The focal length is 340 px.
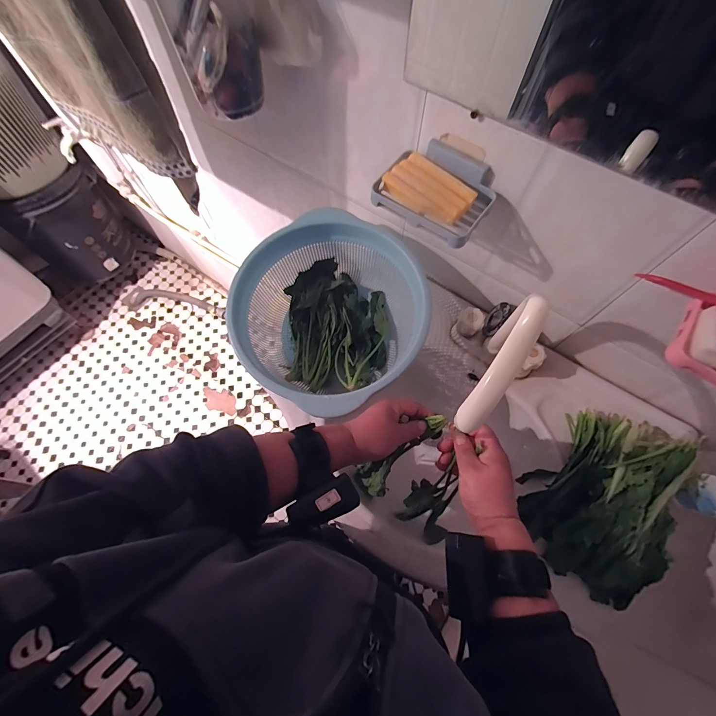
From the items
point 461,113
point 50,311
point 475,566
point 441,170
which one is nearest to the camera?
point 475,566

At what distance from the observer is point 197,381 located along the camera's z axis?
4.628 feet

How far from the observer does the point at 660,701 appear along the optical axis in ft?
1.308

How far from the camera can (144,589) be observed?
0.164 m

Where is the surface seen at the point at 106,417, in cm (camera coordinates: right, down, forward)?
(-101.9, 23.9, 136.2)

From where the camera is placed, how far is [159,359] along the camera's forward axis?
1451mm

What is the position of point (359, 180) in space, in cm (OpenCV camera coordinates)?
(0.3, -27.5, 52.1)

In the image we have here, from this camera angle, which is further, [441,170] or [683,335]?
[441,170]

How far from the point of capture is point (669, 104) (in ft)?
1.734

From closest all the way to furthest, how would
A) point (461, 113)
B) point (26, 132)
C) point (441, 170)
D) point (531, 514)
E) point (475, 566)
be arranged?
point (475, 566) → point (461, 113) → point (441, 170) → point (531, 514) → point (26, 132)

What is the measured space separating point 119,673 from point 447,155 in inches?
19.36

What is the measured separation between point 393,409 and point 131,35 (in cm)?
51.3

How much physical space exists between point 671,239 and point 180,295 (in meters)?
1.684

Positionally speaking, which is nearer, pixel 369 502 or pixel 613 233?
pixel 613 233

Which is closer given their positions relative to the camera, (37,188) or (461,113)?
(461,113)

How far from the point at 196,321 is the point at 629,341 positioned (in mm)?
1536

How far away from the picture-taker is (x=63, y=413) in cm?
136.0

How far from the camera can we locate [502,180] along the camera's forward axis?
0.385m

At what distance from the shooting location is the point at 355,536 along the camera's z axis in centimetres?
48.6

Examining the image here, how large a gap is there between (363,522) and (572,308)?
42.1cm

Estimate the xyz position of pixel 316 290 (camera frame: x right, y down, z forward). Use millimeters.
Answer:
(-71, -116, 580)

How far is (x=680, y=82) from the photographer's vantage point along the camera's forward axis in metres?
0.510

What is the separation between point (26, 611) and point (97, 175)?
157.9 cm
